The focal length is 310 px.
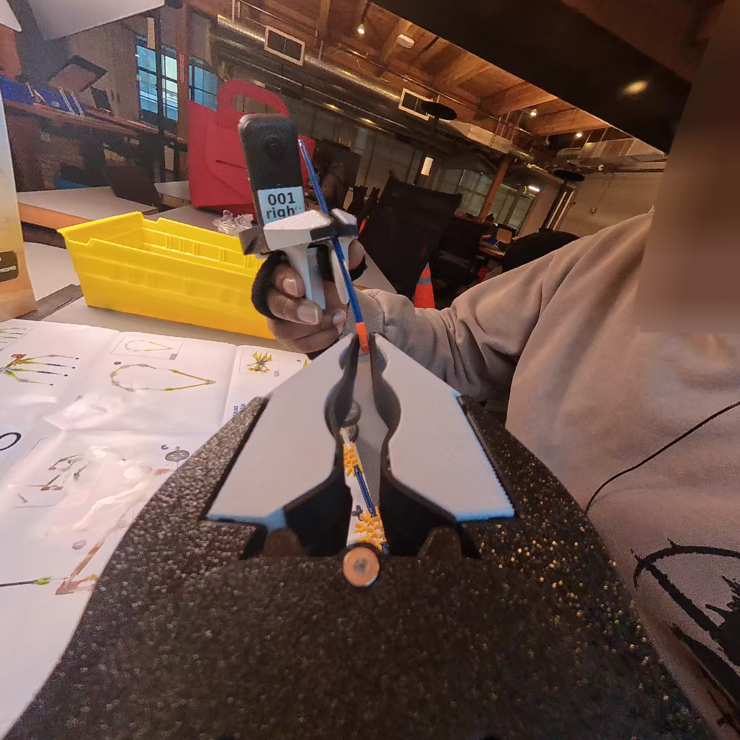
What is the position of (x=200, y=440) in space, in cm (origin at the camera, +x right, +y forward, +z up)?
(-16.7, 30.6, -7.0)

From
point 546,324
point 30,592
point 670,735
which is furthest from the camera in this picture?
point 546,324

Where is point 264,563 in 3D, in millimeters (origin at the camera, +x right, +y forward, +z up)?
(-18, 52, -32)

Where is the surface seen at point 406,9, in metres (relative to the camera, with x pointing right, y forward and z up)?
(0.336, 2.838, 3.292)

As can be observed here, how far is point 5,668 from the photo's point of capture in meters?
0.15

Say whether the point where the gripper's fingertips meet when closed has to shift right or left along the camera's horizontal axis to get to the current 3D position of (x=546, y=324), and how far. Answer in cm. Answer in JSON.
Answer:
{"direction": "right", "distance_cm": 20.6}

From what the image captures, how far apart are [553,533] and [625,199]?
6.86 m

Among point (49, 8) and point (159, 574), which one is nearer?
point (159, 574)

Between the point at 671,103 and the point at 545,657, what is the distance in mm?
5434

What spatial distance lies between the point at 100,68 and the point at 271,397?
374.3cm

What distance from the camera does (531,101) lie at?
462.9 centimetres

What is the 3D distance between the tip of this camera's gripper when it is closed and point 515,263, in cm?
147.5

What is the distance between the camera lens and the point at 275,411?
0.09 meters

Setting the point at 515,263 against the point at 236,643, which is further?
the point at 515,263

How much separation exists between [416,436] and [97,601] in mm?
68

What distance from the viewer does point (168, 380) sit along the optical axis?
362 mm

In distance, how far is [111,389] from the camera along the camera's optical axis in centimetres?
32.6

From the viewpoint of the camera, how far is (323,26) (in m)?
4.89

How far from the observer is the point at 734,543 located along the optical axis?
0.20 meters

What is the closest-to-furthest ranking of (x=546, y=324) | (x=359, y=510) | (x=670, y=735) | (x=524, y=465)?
(x=670, y=735) < (x=524, y=465) < (x=359, y=510) < (x=546, y=324)

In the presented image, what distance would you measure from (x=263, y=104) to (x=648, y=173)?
6.34 meters

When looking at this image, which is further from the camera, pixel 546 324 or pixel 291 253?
pixel 546 324

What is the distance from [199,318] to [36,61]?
1.467ft

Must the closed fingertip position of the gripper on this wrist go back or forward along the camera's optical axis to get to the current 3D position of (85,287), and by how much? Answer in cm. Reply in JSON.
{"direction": "forward", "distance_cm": 27.7}

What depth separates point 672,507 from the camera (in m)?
0.23

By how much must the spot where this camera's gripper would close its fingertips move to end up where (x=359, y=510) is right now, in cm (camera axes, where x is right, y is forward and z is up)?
(-1.0, 13.7, -14.6)

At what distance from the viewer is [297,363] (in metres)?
0.48
